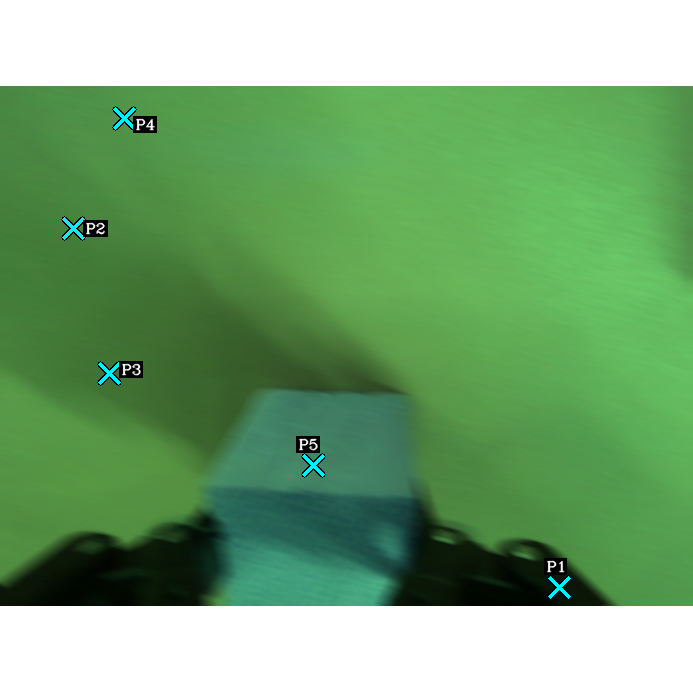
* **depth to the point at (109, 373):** 17.4 cm.
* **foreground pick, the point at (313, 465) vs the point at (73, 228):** The point at (313, 465).
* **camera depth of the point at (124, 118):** 13.6 cm.
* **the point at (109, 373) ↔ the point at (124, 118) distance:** 9.7 cm.
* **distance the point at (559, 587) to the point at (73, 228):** 18.6 cm.
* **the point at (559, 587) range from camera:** 9.2 cm.
